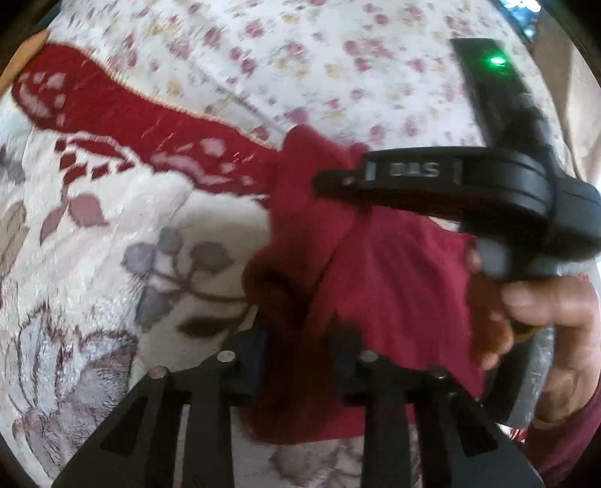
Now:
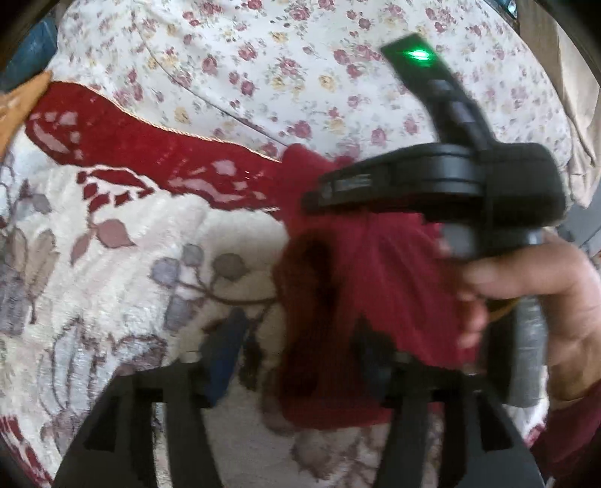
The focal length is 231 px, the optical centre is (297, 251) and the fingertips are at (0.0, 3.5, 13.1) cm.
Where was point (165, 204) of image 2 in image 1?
[145, 181]
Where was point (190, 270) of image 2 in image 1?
[166, 258]
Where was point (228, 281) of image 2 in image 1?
[207, 273]
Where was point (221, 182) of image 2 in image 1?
[208, 162]
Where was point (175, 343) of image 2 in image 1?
[148, 340]
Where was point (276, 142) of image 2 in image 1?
[269, 126]
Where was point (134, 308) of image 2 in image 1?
[103, 299]
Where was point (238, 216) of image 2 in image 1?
[222, 201]
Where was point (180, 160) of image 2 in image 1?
[167, 134]
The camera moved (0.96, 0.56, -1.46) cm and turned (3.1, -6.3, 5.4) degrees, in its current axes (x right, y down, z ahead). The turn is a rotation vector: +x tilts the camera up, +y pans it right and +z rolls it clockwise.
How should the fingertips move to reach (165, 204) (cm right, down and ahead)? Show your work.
In image 1: (145, 181)
Lens distortion: too large to triangulate
Estimated depth ~ 18.7 cm
Right of the camera ~ -12.3 cm
Down from the camera ~ -4.4 cm
From the fingertips = (right, down, depth) - fingertips = (-12.3, -4.4, 18.7) - (0.0, 3.5, 13.1) = (-12.3, -7.9, 5.6) cm
Would the fingertips close on that exact spot? no
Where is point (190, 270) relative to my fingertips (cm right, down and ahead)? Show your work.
In image 1: (166, 258)
Lens distortion: too large to triangulate
Estimated depth ~ 15.6 cm
Right of the camera ~ -7.8 cm
Down from the camera ~ 1.4 cm
From the fingertips = (right, down, depth) - fingertips = (-7.8, 1.4, 15.6) - (0.0, 3.5, 13.1) = (-7.8, -2.1, 2.5) cm
Would the fingertips close on that exact spot? no
